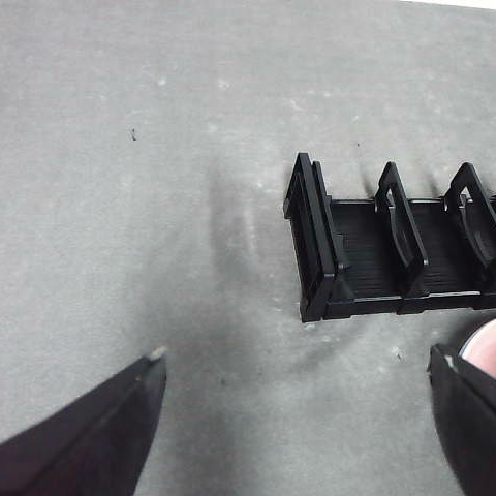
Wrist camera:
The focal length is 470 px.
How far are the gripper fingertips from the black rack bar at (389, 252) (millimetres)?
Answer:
327
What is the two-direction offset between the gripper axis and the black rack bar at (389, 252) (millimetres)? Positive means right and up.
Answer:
[83, -86]
